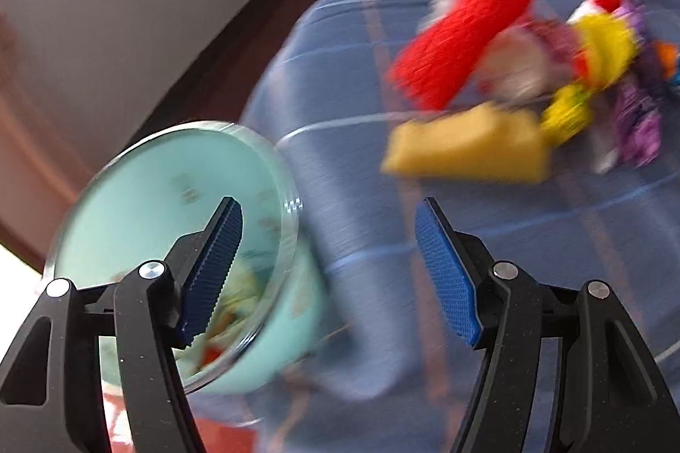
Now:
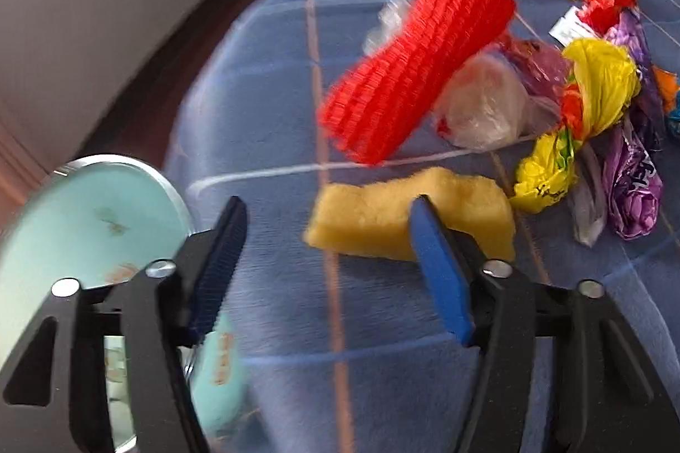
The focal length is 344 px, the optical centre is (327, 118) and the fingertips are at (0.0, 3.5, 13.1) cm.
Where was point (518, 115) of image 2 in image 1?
[541, 77]
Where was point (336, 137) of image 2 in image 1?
[405, 90]
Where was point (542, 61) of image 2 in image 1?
[559, 35]
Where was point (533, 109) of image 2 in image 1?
[554, 73]
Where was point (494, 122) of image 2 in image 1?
[522, 81]
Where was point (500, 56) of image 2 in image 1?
[526, 32]
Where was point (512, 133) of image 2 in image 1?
[537, 90]
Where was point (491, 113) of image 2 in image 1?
[519, 74]
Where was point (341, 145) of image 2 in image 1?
[409, 95]
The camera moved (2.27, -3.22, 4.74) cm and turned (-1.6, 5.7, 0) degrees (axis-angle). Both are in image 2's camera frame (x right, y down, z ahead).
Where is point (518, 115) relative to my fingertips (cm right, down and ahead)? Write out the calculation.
In image 1: (541, 77)
Lens distortion: too large to triangulate
Depth ≈ 14.6 cm
Right of the camera ≈ 9.1 cm
Down from the camera ≈ -0.1 cm
From the fingertips = (right, down, depth) - fingertips = (9.1, -0.1, 14.6) - (0.0, 3.5, 13.1) = (9.1, -3.6, 1.5) cm
Between the fingers? no
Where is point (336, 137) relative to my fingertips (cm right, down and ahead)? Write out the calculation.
In image 1: (405, 90)
Lens distortion: small
Without the rotation = (405, 90) rotated by (1.6, -5.7, 0) degrees = (370, 81)
Disparity in y = 81 - 137 = -56 px
Pixels from centre = 81 - 118 = -37 px
Depth = (focal length · move down - pixels from centre · move ahead) / disparity = (344 · (-3.22) - (-37) · 4.74) / (-56) = (-1107.68 - (-175.38)) / (-56) = -932.3 / (-56) = 16.6 cm
Right of the camera = (x - centre x) · depth / focal length = (336 - 327) · 16.6 / 344 = 0.4 cm
Down from the camera = (y - centre y) · depth / focal length = (137 - 118) · 16.6 / 344 = 0.9 cm
From the fingertips = (right, down, depth) - fingertips = (0.4, 0.9, 16.6) - (0.0, 3.5, 13.1) = (0.4, -2.6, 3.5) cm
Between the fingers? no
